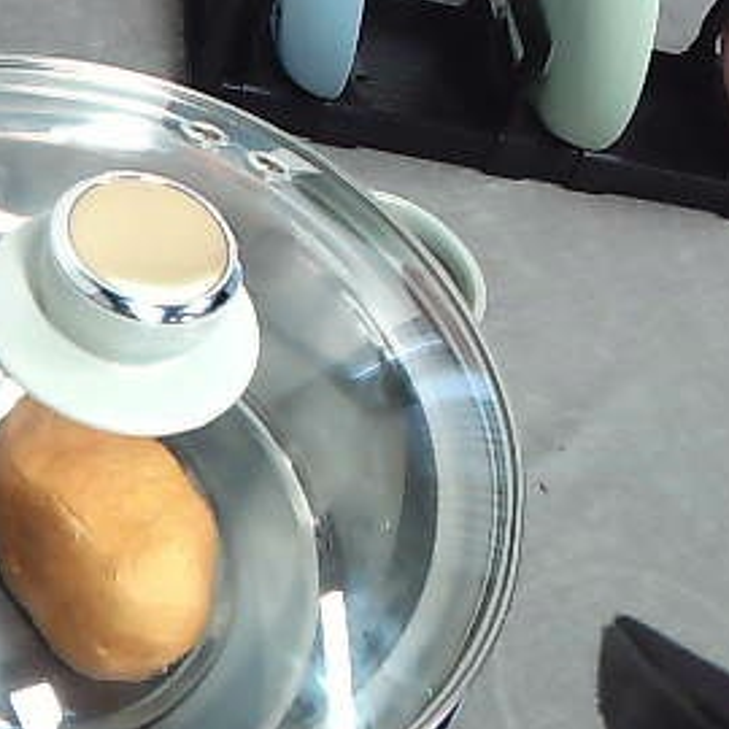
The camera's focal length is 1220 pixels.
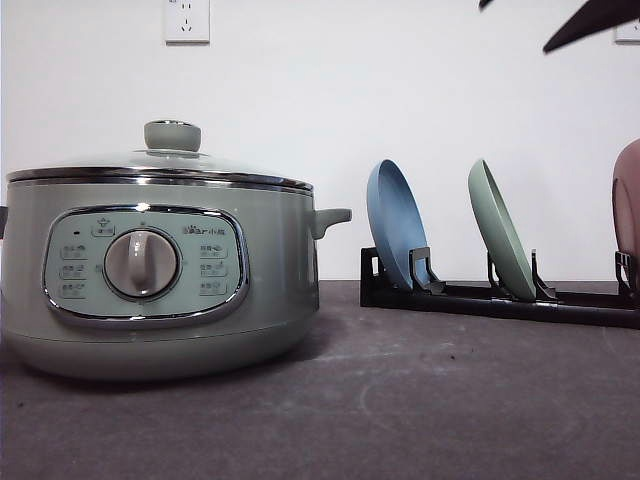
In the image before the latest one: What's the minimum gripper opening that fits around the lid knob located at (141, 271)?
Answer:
I'd say 61 mm.
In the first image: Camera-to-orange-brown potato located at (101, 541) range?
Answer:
Close to 347 mm.
